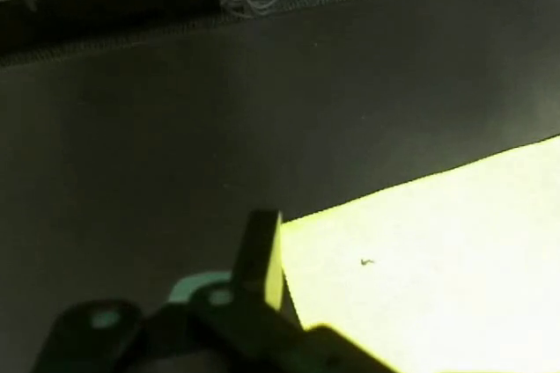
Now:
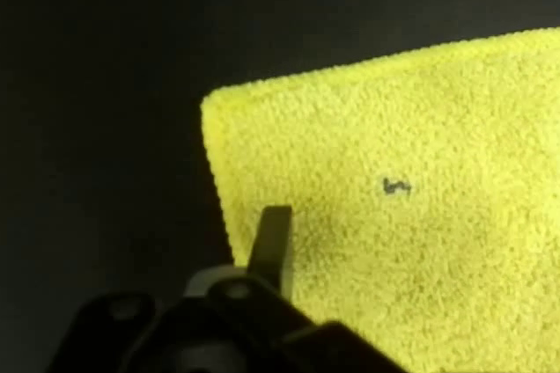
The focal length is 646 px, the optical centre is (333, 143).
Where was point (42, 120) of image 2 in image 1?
[213, 246]
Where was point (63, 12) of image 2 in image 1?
[219, 197]
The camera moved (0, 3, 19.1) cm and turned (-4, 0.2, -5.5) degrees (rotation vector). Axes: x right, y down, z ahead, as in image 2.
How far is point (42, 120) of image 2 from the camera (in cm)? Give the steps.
Same point in image 1: (213, 246)
Lens distortion: small
Without the rotation = (213, 246) rotated by (4, -0.2, 5.5) degrees = (205, 188)
Parallax in x = 205 - 42 = 163 px
Pixels from centre = 205 - 333 = -128 px
Depth = (focal length × move right - pixels from centre × move ahead) / parallax = (646 × 0 - (-128) × 19.1) / 163 = (0 - (-2444.8)) / 163 = 2444.8 / 163 = 15.0 cm
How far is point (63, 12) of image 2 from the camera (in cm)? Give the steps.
Same point in image 1: (219, 197)
Lens distortion: small
Without the rotation = (219, 197) rotated by (4, -0.2, 5.5) degrees = (215, 141)
Parallax in x = 215 - 63 = 152 px
Pixels from centre = 215 - 333 = -118 px
Depth = (focal length × move right - pixels from centre × move ahead) / parallax = (646 × 0 - (-118) × 19.1) / 152 = (0 - (-2253.8)) / 152 = 2253.8 / 152 = 14.8 cm
